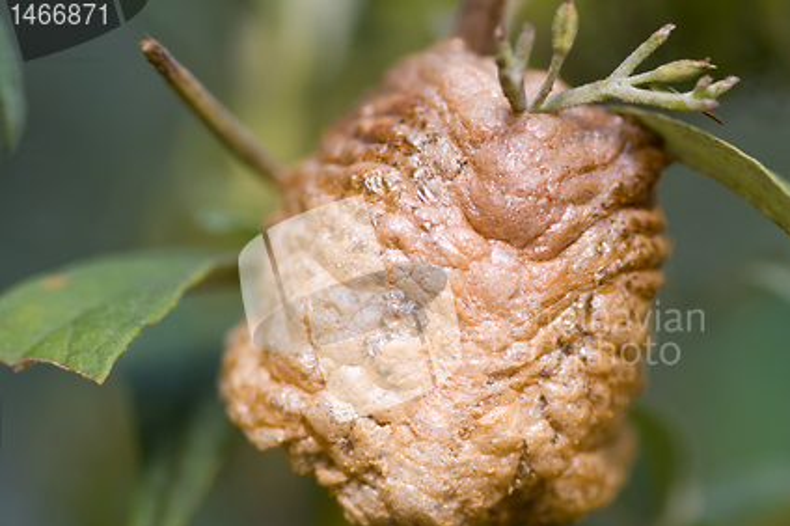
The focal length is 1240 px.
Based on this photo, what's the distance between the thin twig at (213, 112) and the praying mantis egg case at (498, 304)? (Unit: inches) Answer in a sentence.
The real-world distance between the thin twig at (213, 112) and the praying mantis egg case at (498, 304) is approximately 1.0 in.

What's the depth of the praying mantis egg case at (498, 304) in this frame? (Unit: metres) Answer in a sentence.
Looking through the camera, the praying mantis egg case at (498, 304) is about 0.070 m away.

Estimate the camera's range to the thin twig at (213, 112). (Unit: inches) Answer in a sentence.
The distance between the lens and the thin twig at (213, 112) is 3.2 in.

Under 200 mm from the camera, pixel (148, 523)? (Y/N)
Y.

